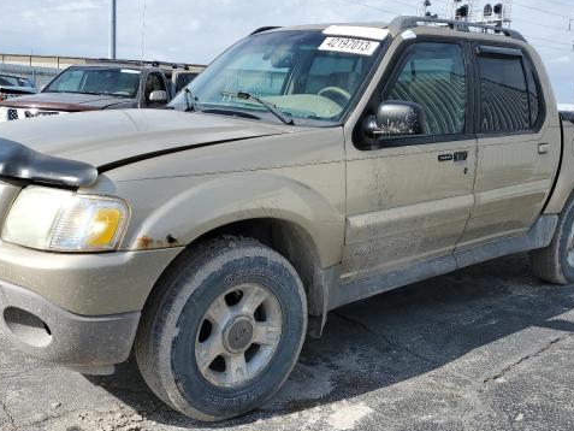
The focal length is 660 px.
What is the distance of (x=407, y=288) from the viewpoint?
208 inches

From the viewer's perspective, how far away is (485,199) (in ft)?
14.1

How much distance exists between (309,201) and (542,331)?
2.26 m

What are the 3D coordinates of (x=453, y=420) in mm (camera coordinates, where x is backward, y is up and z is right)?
(-3203, -997, 807)

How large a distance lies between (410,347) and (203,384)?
164 cm

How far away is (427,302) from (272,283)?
2.23 m

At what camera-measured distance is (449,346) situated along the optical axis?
4156mm

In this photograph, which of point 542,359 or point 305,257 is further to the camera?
point 542,359

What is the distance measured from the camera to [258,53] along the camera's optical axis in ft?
13.9

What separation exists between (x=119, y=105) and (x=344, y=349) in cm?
662

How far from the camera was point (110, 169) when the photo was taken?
8.66 feet

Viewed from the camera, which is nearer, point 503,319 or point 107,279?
point 107,279

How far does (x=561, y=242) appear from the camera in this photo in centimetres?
537

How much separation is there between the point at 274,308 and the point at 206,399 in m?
0.53

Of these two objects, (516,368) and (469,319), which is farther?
(469,319)

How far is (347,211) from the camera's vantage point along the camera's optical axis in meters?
3.40

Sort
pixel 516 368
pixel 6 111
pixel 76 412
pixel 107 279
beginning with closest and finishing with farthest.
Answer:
pixel 107 279, pixel 76 412, pixel 516 368, pixel 6 111

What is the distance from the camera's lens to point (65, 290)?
251 cm

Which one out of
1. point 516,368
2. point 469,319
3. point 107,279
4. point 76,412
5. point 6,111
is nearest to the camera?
point 107,279

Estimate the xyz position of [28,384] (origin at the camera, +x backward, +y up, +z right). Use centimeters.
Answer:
(-330, -86, -131)

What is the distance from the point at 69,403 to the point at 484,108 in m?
3.06

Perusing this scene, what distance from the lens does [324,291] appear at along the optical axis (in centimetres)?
340

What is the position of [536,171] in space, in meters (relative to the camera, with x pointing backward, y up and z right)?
(-4.75, 0.31, 1.77)
